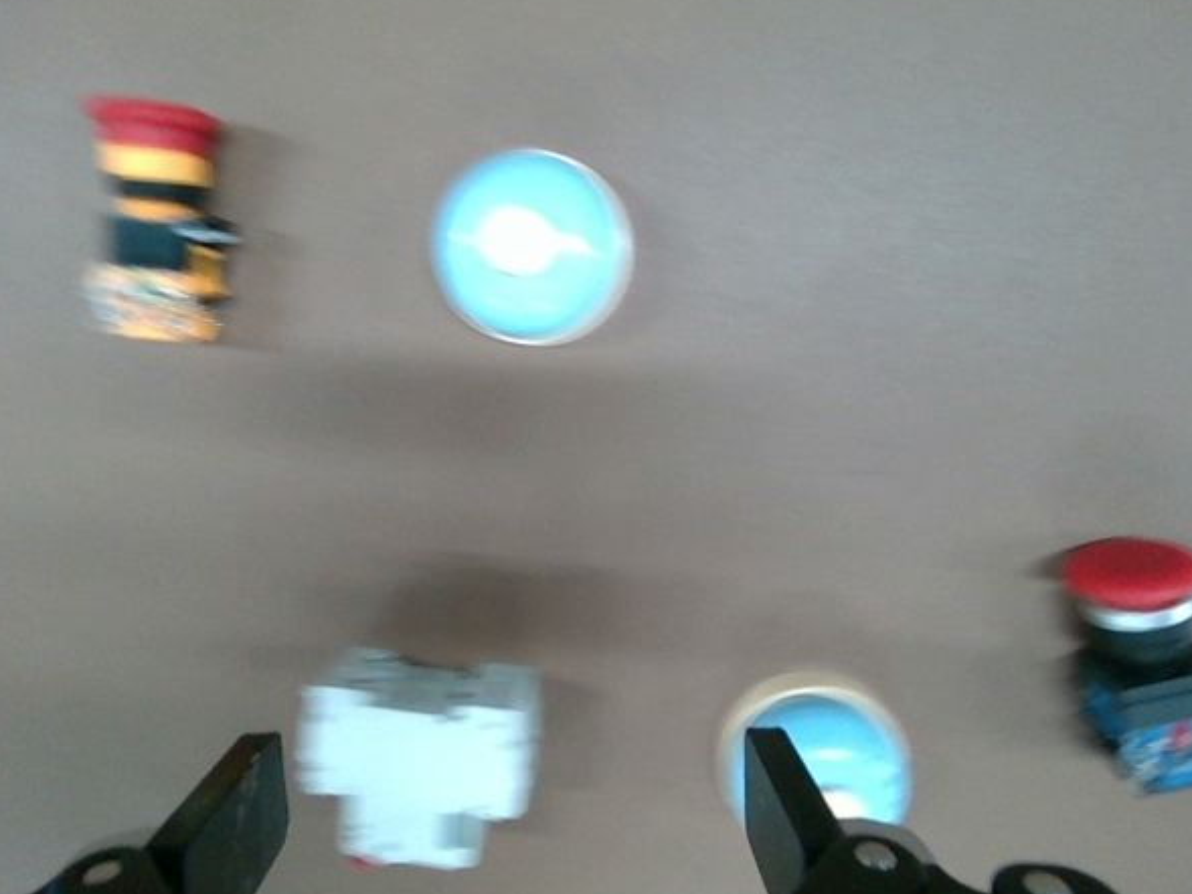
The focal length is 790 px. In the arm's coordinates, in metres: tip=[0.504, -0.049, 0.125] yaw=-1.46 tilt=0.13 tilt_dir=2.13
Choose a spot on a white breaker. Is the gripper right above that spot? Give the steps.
White breaker: at (421, 747)
Spot straight below the gripper: (575, 558)
Offset right in the image ≈ -0.052 m
Offset up in the image ≈ -0.059 m
Image right, in the arm's axes = (cos(yaw), sin(yaw)) = (cos(-1.46), sin(-1.46)) = (0.111, -0.994)
Image up, in the arm's axes = (-sin(yaw), cos(yaw)) = (0.994, 0.111)
Move = offset right × image right + offset up × image up = -0.052 × (0.111, -0.994) + (-0.059) × (0.994, 0.111) = (-0.064, 0.045) m
Goal = tip + move = (0.504, -0.049) + (-0.064, 0.045) = (0.440, -0.004) m
Length of the move = √((-0.064)² + 0.045²) = 0.078 m
Lined up (within 0.02 m)? 0.078 ≥ 0.02, so no
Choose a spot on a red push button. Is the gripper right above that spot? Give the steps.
Red push button: at (1132, 640)
Spot straight below the gripper: (575, 558)
Offset right in the image ≈ 0.182 m
Offset up in the image ≈ -0.015 m
Image right, in the arm's axes = (cos(yaw), sin(yaw)) = (cos(-1.46), sin(-1.46)) = (0.111, -0.994)
Image up, in the arm's axes = (-sin(yaw), cos(yaw)) = (0.994, 0.111)
Move = offset right × image right + offset up × image up = 0.182 × (0.111, -0.994) + (-0.015) × (0.994, 0.111) = (0.005, -0.183) m
Goal = tip + move = (0.504, -0.049) + (0.005, -0.183) = (0.509, -0.232) m
Length of the move = √(0.005² + (-0.183)²) = 0.183 m
Lined up (within 0.02 m)? 0.183 ≥ 0.02, so no
